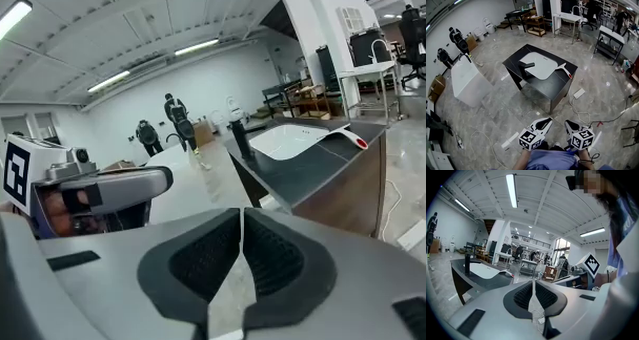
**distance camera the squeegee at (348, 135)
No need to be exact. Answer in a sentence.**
It's 0.4 m away.

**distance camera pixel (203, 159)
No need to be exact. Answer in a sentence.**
It's 3.4 m away.

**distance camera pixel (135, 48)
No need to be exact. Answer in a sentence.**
It's 3.0 m away.

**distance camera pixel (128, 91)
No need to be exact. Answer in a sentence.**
It's 4.6 m away.

